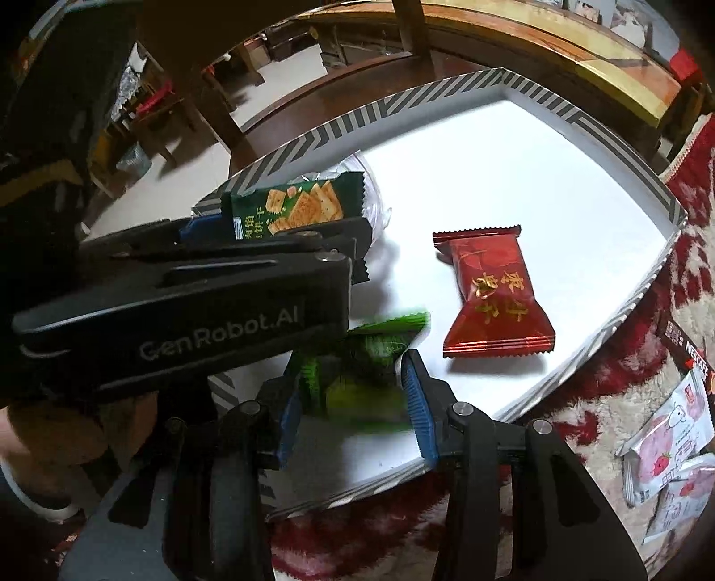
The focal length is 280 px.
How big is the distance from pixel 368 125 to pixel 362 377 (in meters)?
0.20

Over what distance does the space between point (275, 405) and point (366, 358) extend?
0.142 ft

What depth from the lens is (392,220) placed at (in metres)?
0.17

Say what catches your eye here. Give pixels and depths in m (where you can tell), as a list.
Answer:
- red packet (491,295): 0.107 m
- red floral rug (626,402)

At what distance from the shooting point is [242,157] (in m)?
0.28

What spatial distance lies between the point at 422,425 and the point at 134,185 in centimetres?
222.6

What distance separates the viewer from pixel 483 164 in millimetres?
175

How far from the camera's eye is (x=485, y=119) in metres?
0.20

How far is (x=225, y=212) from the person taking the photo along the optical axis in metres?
0.14

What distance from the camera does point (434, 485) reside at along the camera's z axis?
0.12 m

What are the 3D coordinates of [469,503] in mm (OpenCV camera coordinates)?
(25, 47, 44)

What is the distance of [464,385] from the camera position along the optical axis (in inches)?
4.85

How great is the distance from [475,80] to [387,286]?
0.729 ft

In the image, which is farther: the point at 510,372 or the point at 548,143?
the point at 548,143

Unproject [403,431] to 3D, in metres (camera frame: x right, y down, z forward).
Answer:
(0.024, 0.069, 0.122)

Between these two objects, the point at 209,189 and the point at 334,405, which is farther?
the point at 209,189

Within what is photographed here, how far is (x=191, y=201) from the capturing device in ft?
3.31
